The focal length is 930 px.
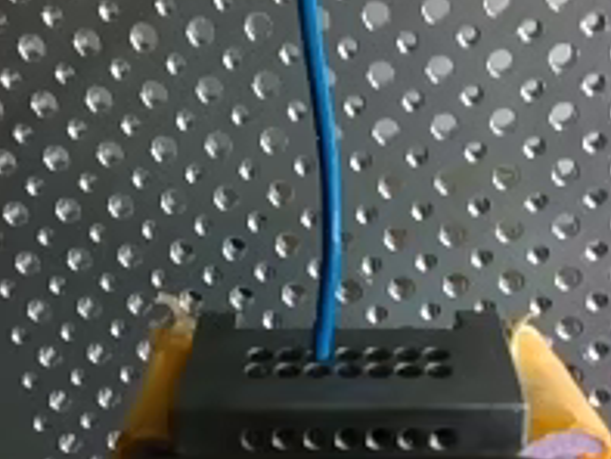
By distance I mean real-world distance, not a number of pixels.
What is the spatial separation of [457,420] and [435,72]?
0.751 ft

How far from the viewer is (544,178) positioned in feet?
1.059

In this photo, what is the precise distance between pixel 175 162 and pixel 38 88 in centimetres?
5.4

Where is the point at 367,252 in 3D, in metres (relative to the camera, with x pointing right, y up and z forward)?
(0.023, -0.009, 0.340)

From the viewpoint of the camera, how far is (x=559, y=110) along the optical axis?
317 mm

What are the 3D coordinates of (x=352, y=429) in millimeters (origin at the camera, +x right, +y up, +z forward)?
(5, -22, 104)

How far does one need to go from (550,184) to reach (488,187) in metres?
0.021

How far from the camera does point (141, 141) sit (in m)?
0.335

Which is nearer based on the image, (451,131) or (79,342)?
(451,131)

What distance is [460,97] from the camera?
316 millimetres

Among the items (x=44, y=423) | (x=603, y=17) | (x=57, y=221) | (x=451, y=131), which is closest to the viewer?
(x=603, y=17)

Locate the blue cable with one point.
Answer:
(324,113)

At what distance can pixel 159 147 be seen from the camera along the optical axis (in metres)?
0.337

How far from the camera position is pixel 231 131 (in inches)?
12.99

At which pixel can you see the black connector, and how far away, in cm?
[355, 401], 10.4 cm

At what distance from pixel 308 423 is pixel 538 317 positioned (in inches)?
9.96

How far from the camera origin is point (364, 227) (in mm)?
337

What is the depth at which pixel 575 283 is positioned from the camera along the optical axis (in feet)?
1.104
